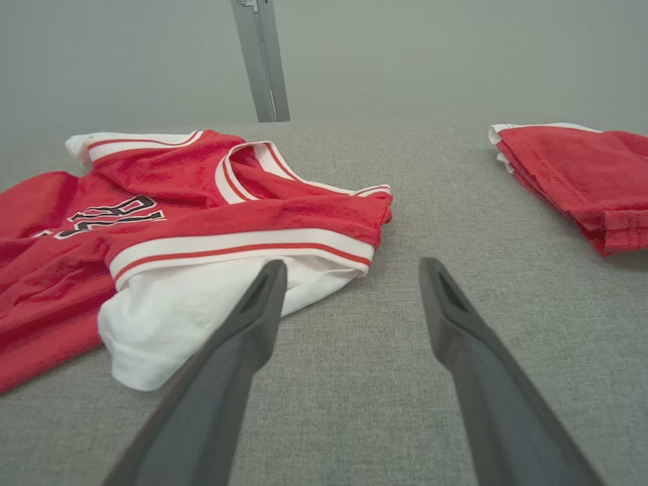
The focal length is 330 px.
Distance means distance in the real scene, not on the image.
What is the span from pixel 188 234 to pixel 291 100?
59.5cm

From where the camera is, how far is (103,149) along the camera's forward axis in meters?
0.274

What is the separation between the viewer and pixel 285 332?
0.640ft

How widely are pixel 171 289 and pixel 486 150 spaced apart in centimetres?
31.1

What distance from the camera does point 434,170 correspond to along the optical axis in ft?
0.997

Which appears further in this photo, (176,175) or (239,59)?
(239,59)

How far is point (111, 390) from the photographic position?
0.592ft

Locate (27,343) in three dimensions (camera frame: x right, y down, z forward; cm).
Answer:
(-16.8, 5.7, 19.0)

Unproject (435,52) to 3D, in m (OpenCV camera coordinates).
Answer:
(0.217, -0.369, 0.632)

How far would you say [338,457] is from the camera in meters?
0.151

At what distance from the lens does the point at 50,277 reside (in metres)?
0.198

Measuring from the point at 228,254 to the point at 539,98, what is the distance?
766 mm

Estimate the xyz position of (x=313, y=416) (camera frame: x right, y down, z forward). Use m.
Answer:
(-0.005, 0.085, 0.164)

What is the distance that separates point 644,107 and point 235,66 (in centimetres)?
88.2

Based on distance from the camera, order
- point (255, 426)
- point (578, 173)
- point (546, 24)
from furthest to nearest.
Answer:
1. point (546, 24)
2. point (578, 173)
3. point (255, 426)

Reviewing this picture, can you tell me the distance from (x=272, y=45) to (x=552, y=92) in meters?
0.581

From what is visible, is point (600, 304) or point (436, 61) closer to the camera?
point (600, 304)

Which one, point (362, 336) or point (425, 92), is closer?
point (362, 336)

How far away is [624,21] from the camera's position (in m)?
0.564

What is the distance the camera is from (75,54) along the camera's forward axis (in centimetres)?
65.5

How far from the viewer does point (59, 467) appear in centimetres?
15.5

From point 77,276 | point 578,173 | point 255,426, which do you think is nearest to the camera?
point 255,426

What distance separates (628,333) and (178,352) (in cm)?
24.8
